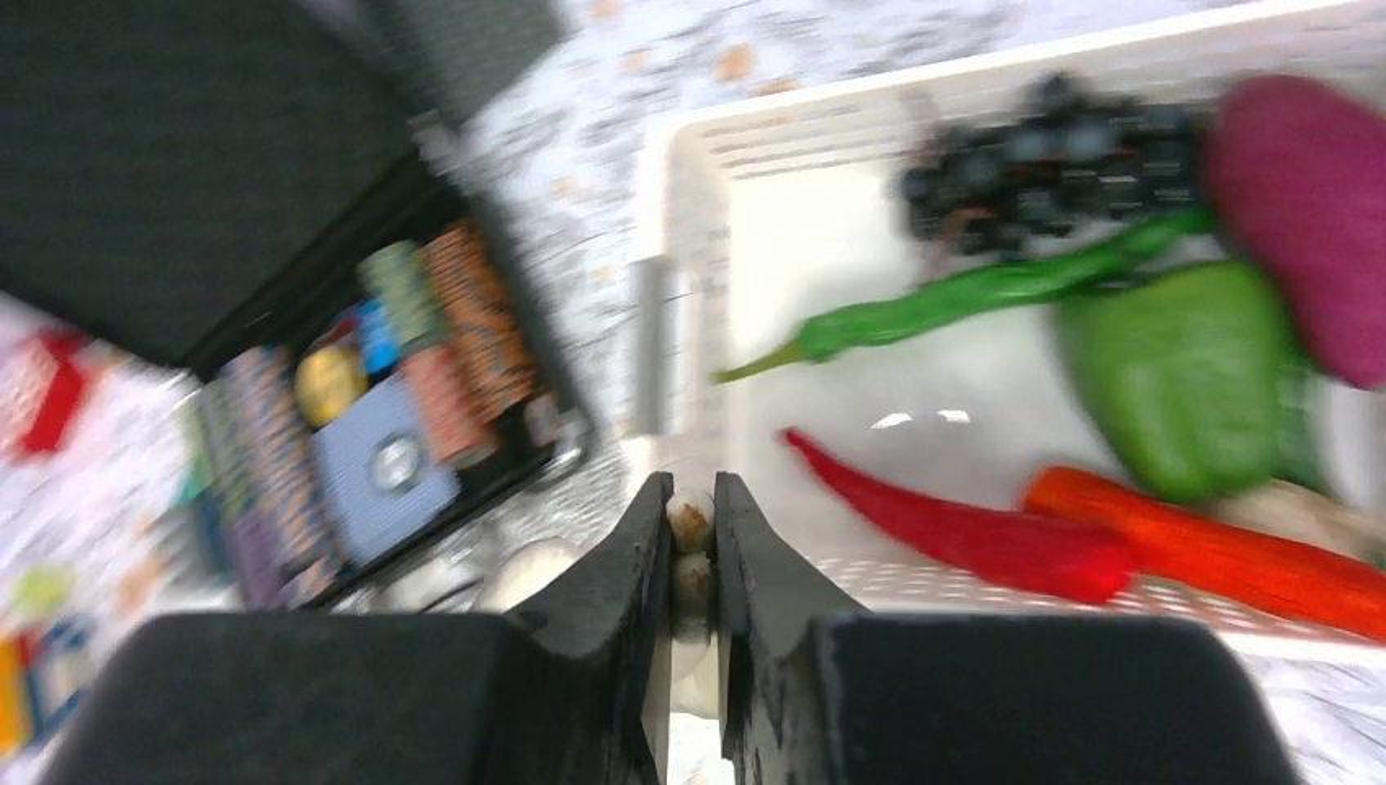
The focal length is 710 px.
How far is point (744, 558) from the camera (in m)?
0.095
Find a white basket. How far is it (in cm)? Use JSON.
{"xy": [772, 170], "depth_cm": 35.5}
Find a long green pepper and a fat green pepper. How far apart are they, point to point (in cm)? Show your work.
Long green pepper: at (994, 287), depth ≈ 30.9 cm
Fat green pepper: at (1185, 363), depth ≈ 24.2 cm
Offset in the image plane ≈ 5.4 cm
Depth offset = 30.9 - 24.2 = 6.7 cm
Distance = √(offset in the image plane² + depth offset²) = √(5.4² + 6.7²) = 8.6 cm
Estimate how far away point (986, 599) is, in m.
0.272
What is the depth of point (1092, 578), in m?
0.243
